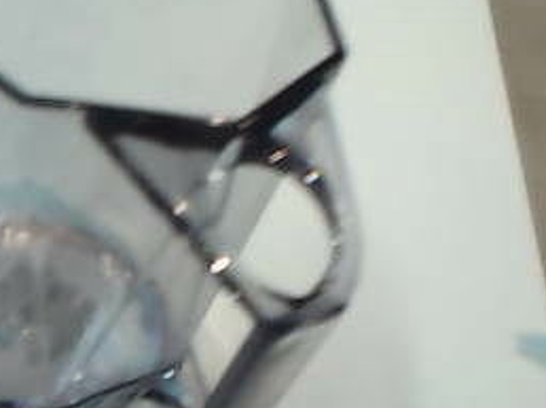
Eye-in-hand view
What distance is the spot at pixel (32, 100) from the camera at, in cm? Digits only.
13.4
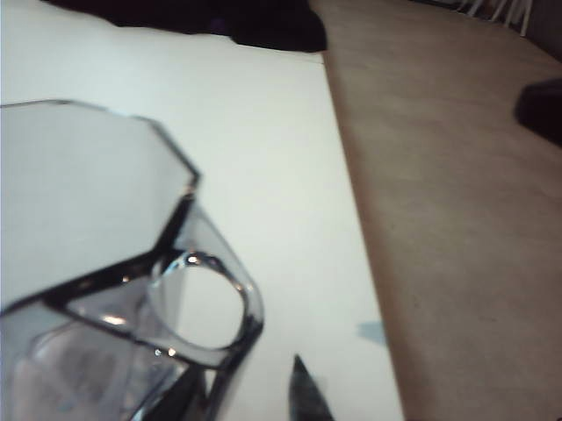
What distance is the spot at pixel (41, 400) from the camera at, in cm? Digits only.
15.3
